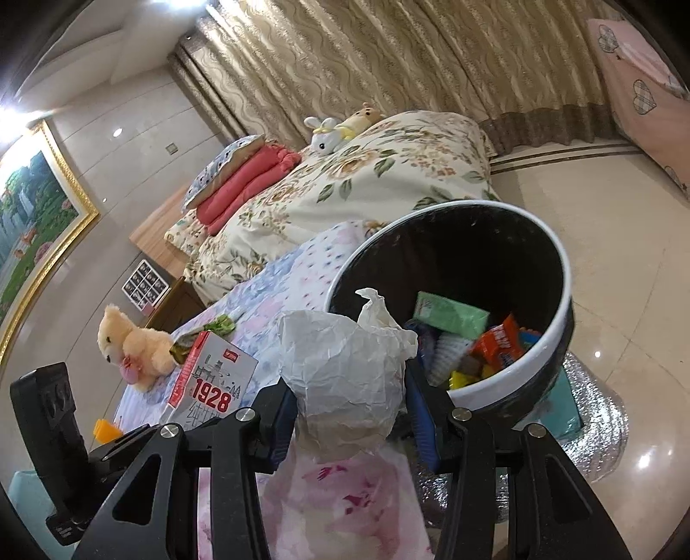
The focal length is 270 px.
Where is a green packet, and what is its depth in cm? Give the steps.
Pixel: (451, 317)
Opposite edges: (445, 331), (455, 301)
Apparent size = √((455 − 445)² + (331 − 301)²) = 32 px
True size ≈ 3.3 cm
Distance = focal length × true size ÷ apparent size = 270 × 3.3 ÷ 32 = 27.8 cm
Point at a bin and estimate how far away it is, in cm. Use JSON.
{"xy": [555, 341], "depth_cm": 11.9}
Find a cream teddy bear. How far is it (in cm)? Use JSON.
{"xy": [129, 346], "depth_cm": 40.0}
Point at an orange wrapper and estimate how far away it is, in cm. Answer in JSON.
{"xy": [500, 343], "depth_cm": 19.3}
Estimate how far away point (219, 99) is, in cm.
151.4
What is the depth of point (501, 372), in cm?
11.7
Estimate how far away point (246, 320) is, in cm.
39.6
